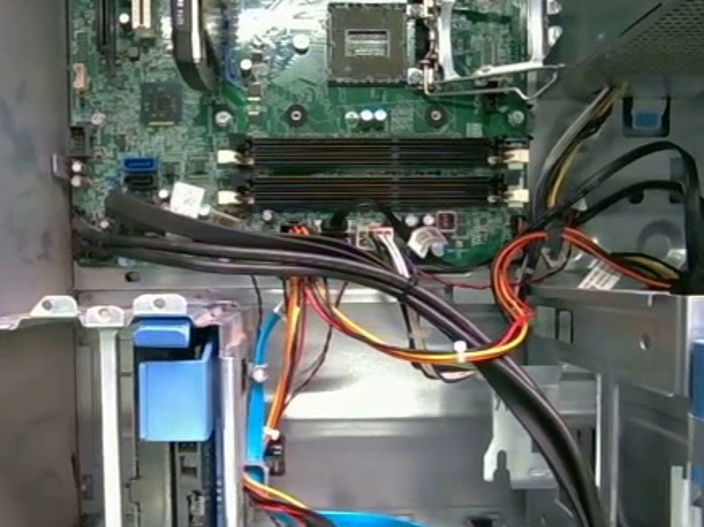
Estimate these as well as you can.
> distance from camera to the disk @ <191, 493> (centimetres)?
20.8
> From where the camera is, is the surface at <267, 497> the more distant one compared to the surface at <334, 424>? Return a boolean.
false
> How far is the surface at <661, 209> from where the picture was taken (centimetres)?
37.1
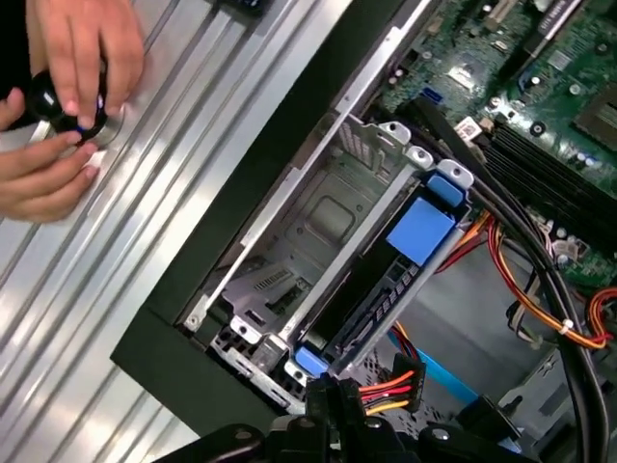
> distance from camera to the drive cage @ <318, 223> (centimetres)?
34.2
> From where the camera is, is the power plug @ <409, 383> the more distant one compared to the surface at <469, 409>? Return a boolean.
true
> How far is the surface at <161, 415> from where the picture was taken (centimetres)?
37.8
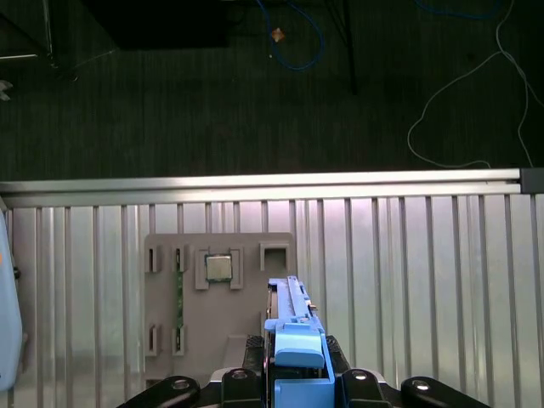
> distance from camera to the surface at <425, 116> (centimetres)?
133.2
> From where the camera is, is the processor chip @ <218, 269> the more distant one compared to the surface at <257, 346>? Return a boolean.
true
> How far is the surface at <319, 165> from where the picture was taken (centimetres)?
130.1
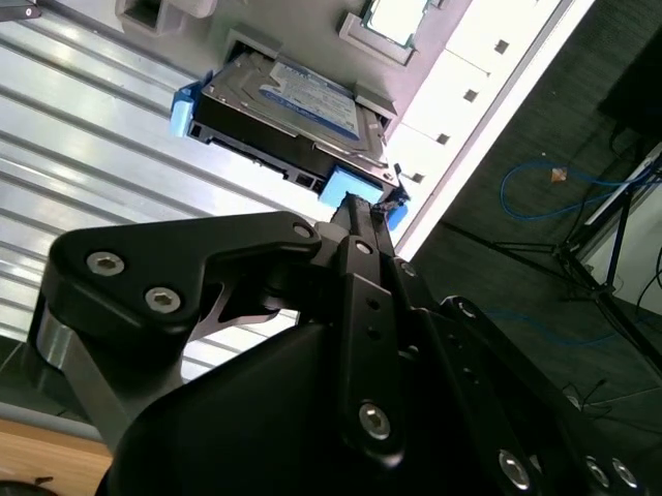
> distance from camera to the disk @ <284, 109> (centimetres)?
20.4
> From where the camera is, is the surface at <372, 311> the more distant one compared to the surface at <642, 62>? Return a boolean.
false
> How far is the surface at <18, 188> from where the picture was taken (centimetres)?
36.9
